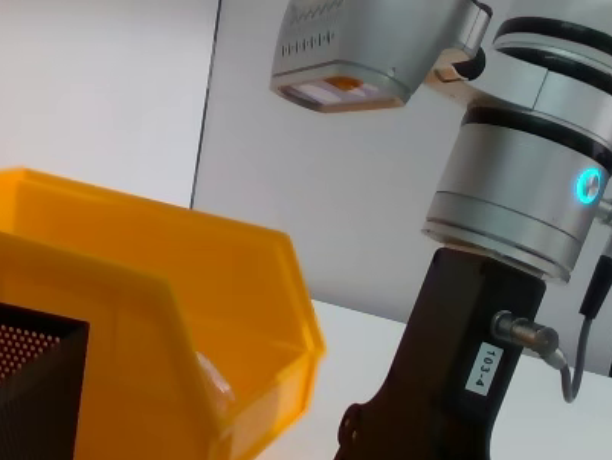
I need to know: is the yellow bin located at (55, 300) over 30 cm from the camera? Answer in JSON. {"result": true}
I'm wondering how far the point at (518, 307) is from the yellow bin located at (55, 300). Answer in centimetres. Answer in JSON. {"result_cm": 21.0}
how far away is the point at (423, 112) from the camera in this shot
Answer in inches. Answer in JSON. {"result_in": 31.5}
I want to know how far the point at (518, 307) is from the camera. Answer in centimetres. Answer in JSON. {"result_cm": 32.5}
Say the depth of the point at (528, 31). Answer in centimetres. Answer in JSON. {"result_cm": 32.3}
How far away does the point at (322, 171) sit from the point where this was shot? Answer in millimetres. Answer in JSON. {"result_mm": 835}
